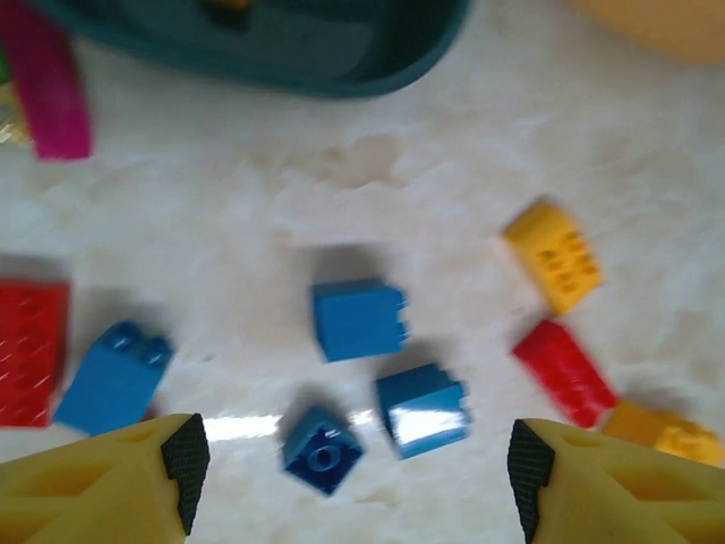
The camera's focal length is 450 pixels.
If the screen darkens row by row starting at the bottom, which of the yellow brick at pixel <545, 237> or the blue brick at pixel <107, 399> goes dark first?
The blue brick

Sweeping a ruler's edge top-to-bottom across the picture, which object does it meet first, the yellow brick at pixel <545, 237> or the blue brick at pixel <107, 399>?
The yellow brick

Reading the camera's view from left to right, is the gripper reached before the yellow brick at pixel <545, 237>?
Yes

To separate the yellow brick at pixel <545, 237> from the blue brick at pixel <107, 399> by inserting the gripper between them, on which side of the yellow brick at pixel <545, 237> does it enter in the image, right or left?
Left

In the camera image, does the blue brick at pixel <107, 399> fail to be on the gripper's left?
No

